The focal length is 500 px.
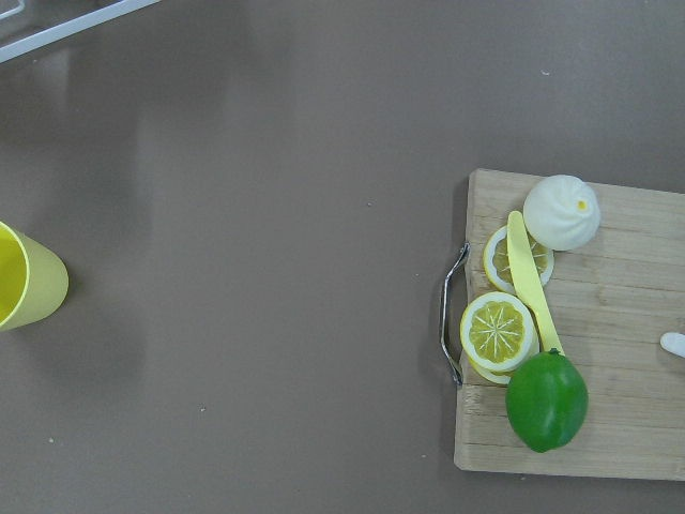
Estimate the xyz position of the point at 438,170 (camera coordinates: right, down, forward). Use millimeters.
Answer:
(80, -75, 417)

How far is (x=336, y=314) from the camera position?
15.50 inches

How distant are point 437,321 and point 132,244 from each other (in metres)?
0.246

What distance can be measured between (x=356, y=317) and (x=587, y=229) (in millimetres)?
187

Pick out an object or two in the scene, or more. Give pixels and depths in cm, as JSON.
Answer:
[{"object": "yellow cup", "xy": [28, 280], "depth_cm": 29.4}]

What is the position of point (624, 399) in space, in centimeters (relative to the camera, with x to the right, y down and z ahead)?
(22.5, 11.2, 39.7)

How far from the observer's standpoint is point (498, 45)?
43.7 cm

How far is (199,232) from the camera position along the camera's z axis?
388 mm

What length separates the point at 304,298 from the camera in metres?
0.392

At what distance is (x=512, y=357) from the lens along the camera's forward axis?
373 millimetres

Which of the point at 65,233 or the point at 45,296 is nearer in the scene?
the point at 45,296

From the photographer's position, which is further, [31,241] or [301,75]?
[301,75]

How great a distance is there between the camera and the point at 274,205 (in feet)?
1.305

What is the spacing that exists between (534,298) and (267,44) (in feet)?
0.978

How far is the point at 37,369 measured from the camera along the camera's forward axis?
14.30 inches

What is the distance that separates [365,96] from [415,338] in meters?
0.204

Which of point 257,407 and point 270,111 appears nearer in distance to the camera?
point 257,407

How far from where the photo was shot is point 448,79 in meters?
0.428
